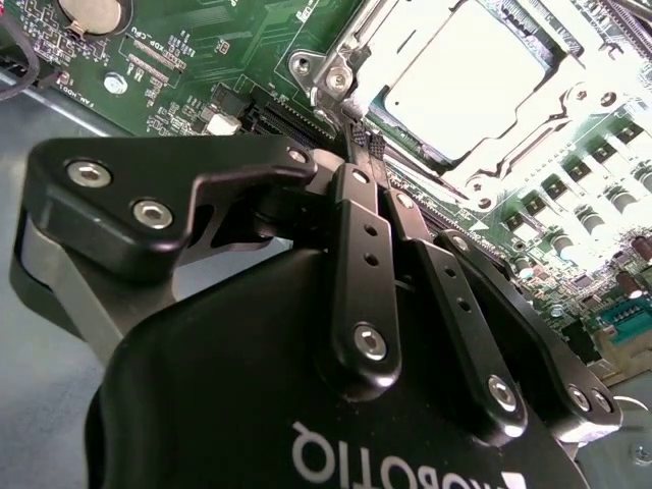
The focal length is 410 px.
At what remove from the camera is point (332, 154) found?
0.144m

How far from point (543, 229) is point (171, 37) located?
169mm

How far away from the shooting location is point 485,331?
0.292 ft

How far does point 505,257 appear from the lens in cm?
19.1

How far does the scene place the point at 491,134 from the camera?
0.147 meters

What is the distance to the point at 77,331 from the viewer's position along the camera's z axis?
3.27 inches

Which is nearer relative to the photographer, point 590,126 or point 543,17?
point 543,17

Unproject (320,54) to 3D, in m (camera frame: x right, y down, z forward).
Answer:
(-0.001, -0.065, 0.138)

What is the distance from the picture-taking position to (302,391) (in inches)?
2.57

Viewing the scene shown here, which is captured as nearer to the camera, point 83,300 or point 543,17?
point 83,300

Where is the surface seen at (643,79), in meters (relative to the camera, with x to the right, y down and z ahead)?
(0.110, -0.056, 0.138)

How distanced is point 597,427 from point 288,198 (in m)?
0.091

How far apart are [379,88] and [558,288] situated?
0.463 feet

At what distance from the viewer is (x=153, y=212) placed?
7.5 cm

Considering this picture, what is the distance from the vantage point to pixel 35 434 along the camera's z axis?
0.745 feet

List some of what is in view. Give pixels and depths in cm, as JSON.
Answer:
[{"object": "screw", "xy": [336, 76], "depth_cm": 13.7}, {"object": "cpu cover", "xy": [489, 168], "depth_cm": 16.0}]

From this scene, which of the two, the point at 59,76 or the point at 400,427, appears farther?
the point at 59,76

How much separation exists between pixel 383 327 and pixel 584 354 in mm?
185
